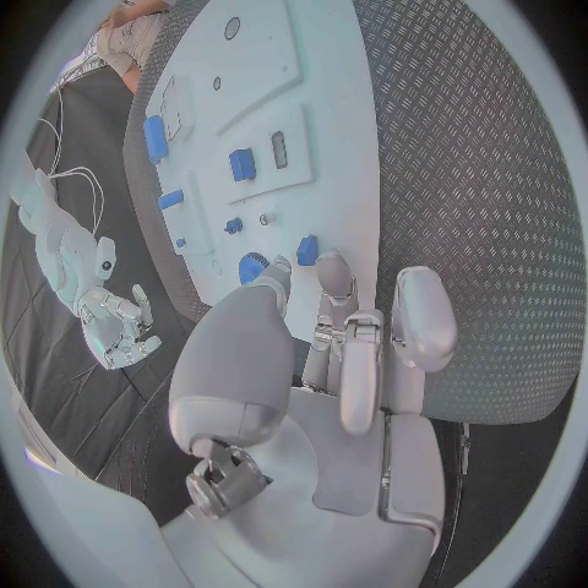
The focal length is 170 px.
Query: What depth does the camera see the point at x=222, y=265 at?
Result: I'd estimate 23.9 centimeters.
Query: Where along the depth axis is the point at x=238, y=278, counting from the camera?
Result: 23.4 centimeters or so.
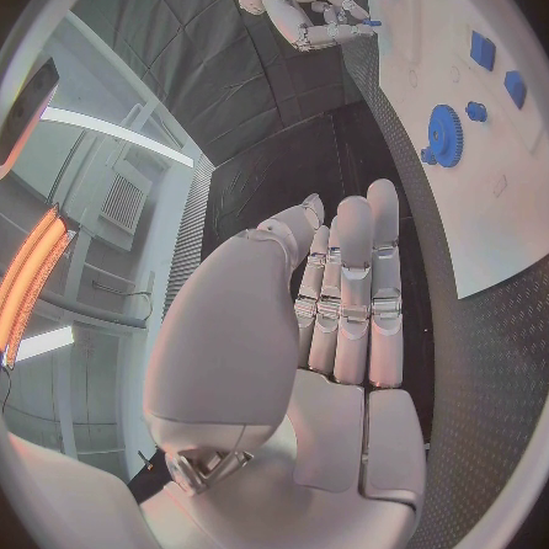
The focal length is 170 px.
Query: What depth does the camera see the point at x=198, y=230 at?
Result: I'd estimate 111.2 centimeters.
Query: Where along the depth axis is the point at x=147, y=310, counting from the camera?
Result: 135.4 centimeters or so.
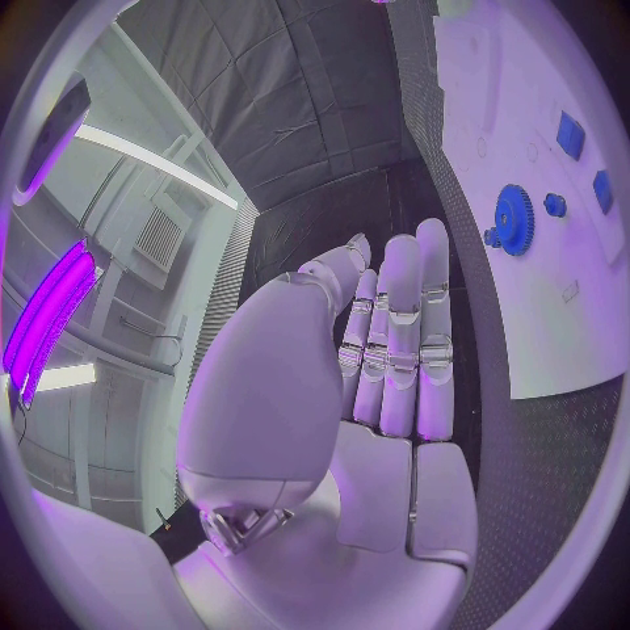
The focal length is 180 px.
Query: What depth does the camera see the point at x=256, y=156 at?
Result: I'd estimate 102.4 centimeters.
Query: Where along the depth axis is the point at x=192, y=290, counting from the camera?
Result: 149.2 centimeters or so.
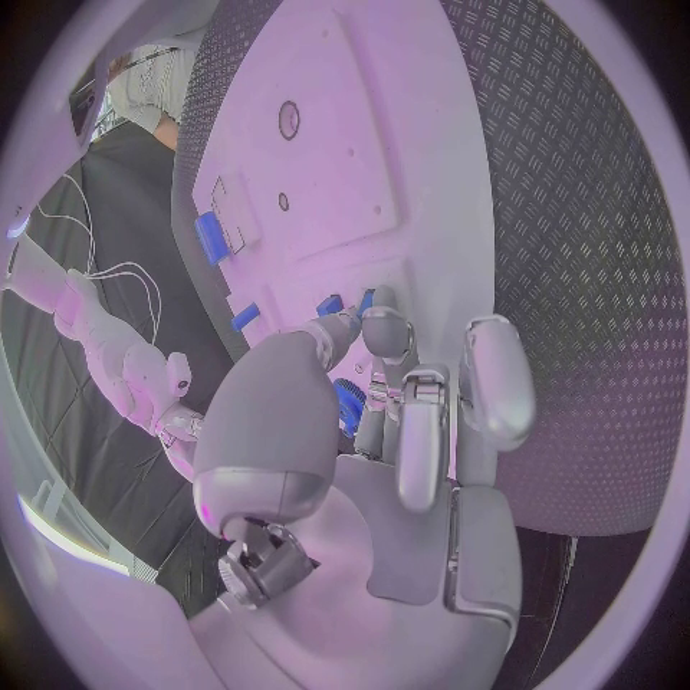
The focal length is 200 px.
Query: What depth does the camera see the point at x=337, y=164 at?
Result: I'd estimate 10.0 centimeters.
Query: Where along the depth axis is the point at x=429, y=213, counting from the camera?
Result: 9.2 centimeters or so.
